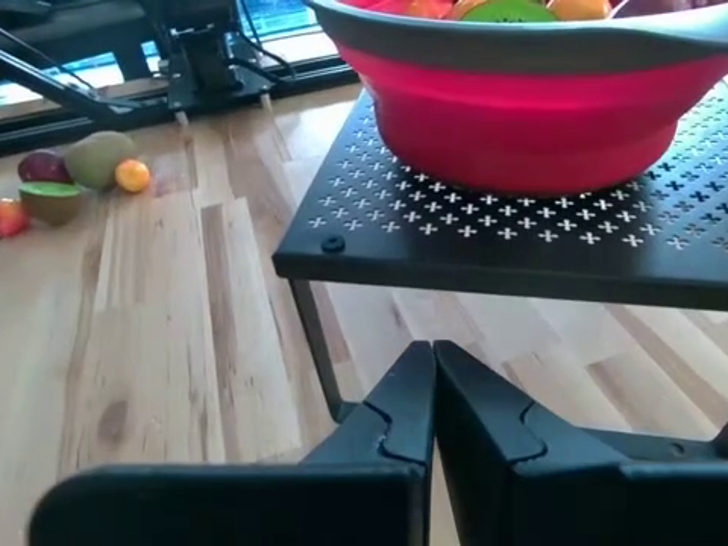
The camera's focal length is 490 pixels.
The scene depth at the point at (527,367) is 30cm.
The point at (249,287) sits 39cm from the camera.
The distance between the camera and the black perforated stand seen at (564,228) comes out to 19cm.
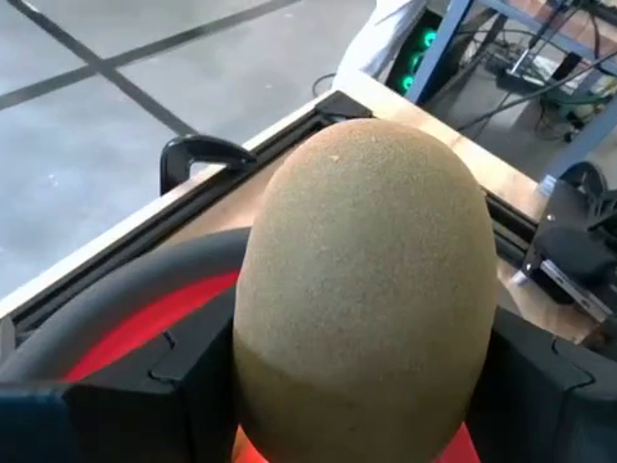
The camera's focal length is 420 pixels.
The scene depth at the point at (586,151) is 139cm.
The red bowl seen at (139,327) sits 14cm from the camera.
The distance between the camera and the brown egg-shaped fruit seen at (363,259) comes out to 7cm.
